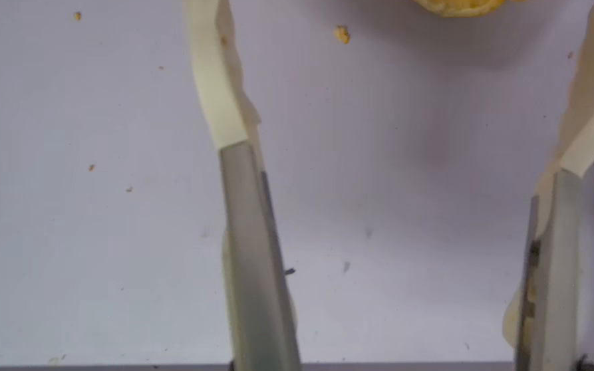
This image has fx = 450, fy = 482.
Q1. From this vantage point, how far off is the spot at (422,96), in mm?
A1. Somewhere near 171 millimetres.

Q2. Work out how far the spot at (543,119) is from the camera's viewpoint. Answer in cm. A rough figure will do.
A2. I'd estimate 17 centimetres.

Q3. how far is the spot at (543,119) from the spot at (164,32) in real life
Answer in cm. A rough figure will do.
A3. approx 15 centimetres

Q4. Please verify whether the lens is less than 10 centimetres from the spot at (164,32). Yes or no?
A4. no

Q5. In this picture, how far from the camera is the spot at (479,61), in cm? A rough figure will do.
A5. The depth is 17 centimetres.

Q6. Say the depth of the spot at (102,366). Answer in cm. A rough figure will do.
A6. I'd say 19 centimetres.

